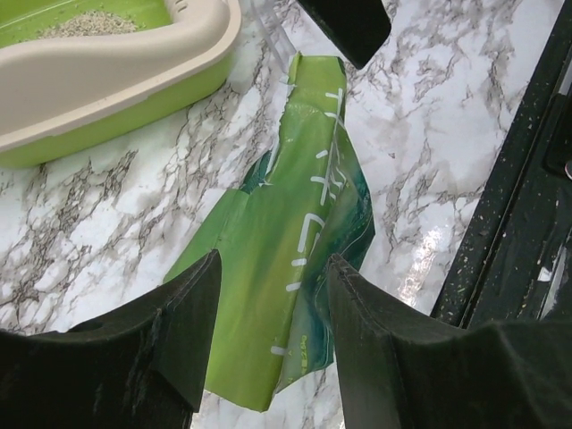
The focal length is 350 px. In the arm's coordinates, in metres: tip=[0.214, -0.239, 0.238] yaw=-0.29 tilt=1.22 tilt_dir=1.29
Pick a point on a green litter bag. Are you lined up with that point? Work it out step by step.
Green litter bag: pixel (298, 210)
Where the gripper would land if lowered straight down: (277, 275)
Error right in the picture ≈ 0.012 m
Error up in the picture ≈ 0.035 m
Picture right, in the arm's axes = (cos(yaw), sin(yaw)) = (cos(-0.29), sin(-0.29)) = (0.958, -0.286)
Picture up, in the arm's axes = (-sin(yaw), cos(yaw)) = (0.286, 0.958)
Move = error right × picture right + error up × picture up = 0.012 × (0.958, -0.286) + 0.035 × (0.286, 0.958) = (0.022, 0.030) m
Goal = tip + move = (0.214, -0.239) + (0.022, 0.030) = (0.236, -0.209) m
Length of the move = √(0.022² + 0.030²) = 0.037 m
Lined up (within 0.02 m)? 0.037 ≥ 0.02, so no
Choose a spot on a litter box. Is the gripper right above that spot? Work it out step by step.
Litter box: pixel (74, 93)
Where the gripper would land if lowered straight down: (277, 275)
Error right in the picture ≈ -0.198 m
Error up in the picture ≈ 0.189 m
Picture right, in the arm's axes = (cos(yaw), sin(yaw)) = (cos(-0.29), sin(-0.29)) = (0.958, -0.286)
Picture up, in the arm's axes = (-sin(yaw), cos(yaw)) = (0.286, 0.958)
Move = error right × picture right + error up × picture up = -0.198 × (0.958, -0.286) + 0.189 × (0.286, 0.958) = (-0.136, 0.238) m
Goal = tip + move = (0.214, -0.239) + (-0.136, 0.238) = (0.078, -0.001) m
Length of the move = √((-0.136)² + 0.238²) = 0.274 m
Lined up (within 0.02 m)? 0.274 ≥ 0.02, so no
